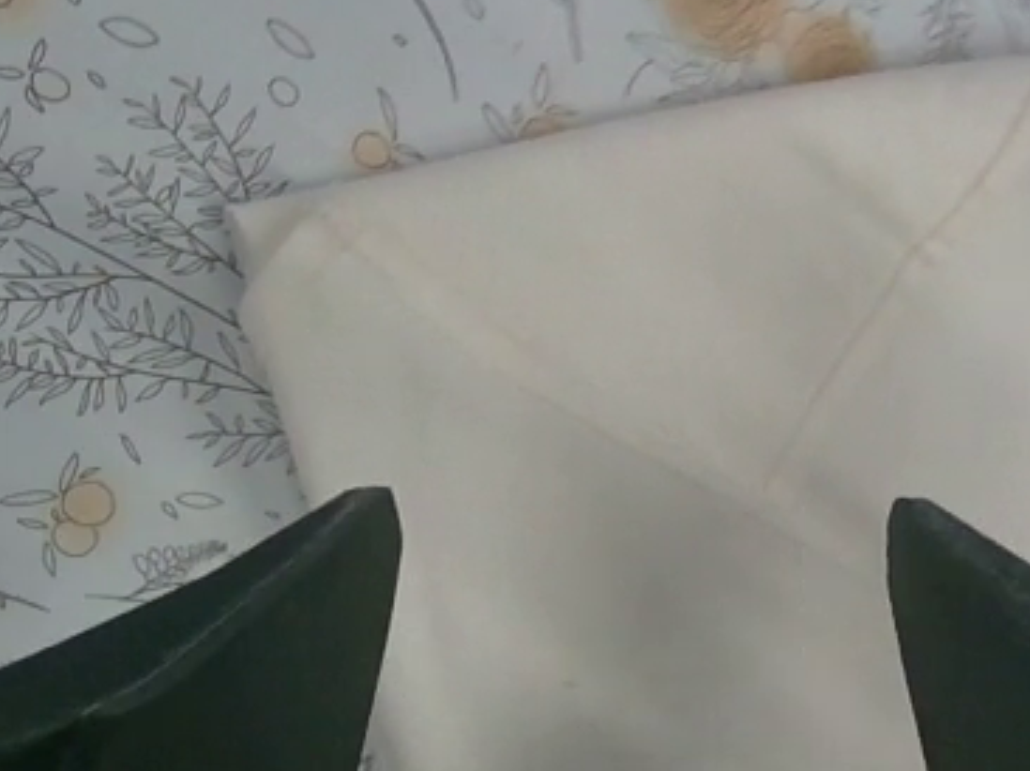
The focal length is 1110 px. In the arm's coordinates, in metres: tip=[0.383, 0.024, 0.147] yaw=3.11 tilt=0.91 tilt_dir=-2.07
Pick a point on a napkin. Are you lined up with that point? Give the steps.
Napkin: pixel (648, 361)
Going straight down, the gripper lands at: (389, 422)
Error right in the image ~ 0.068 m
Error up in the image ~ 0.011 m
Image right, in the arm's axes = (cos(yaw), sin(yaw)) = (cos(3.11), sin(3.11)) = (-1.000, 0.032)
Image up, in the arm's axes = (-sin(yaw), cos(yaw)) = (-0.032, -1.000)
Move = error right * image right + error up * image up = 0.068 * (-1.000, 0.032) + 0.011 * (-0.032, -1.000) = (-0.068, -0.009) m
Goal = tip + move = (0.383, 0.024) + (-0.068, -0.009) = (0.315, 0.015) m
Length of the move = sqrt((-0.068)**2 + (-0.009)**2) = 0.069 m
Lined up (within 0.02 m)? 0.069 >= 0.02, so no
